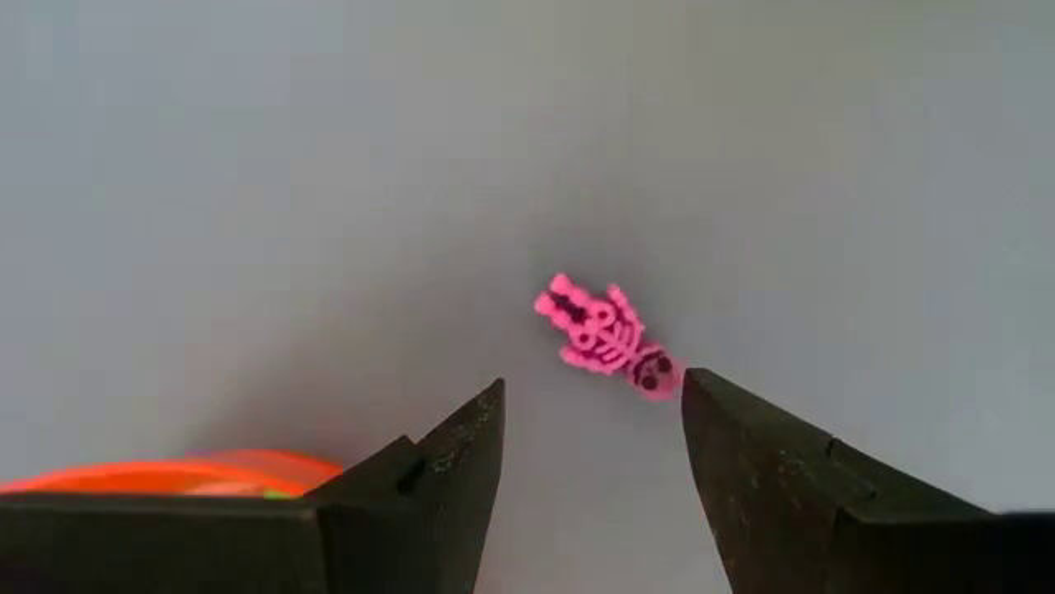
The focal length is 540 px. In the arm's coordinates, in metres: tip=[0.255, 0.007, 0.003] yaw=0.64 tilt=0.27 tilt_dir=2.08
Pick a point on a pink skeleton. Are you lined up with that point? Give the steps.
Pink skeleton: pixel (610, 347)
Where the gripper would land: (573, 379)
Offset right in the image ≈ 0.007 m
Offset up in the image ≈ 0.010 m
Image right, in the arm's axes = (cos(yaw), sin(yaw)) = (cos(0.64), sin(0.64)) = (0.802, 0.597)
Image up, in the arm's axes = (-sin(yaw), cos(yaw)) = (-0.597, 0.802)
Move = offset right * image right + offset up * image up = 0.007 * (0.802, 0.597) + 0.010 * (-0.597, 0.802) = (0.000, 0.012) m
New position = tip + move = (0.255, 0.007) + (0.000, 0.012) = (0.255, 0.019) m
Distance to move = sqrt(0.000^2 + 0.012^2) = 0.012 m
Lined up (within 0.02 m)? 0.012 < 0.02, so yes
